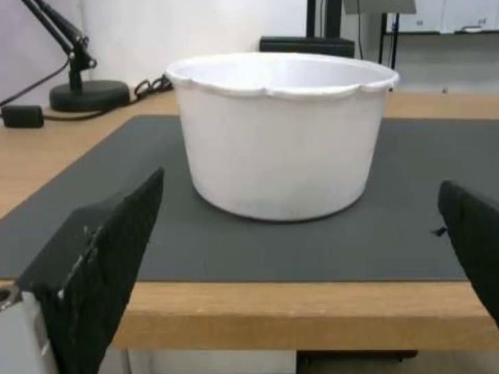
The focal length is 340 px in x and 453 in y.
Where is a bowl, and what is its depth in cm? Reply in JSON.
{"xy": [281, 134], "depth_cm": 27.6}
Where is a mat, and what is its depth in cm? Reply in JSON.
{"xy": [426, 212], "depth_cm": 31.7}
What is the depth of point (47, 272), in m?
0.076
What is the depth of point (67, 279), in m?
0.074
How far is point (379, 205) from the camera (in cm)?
33.1
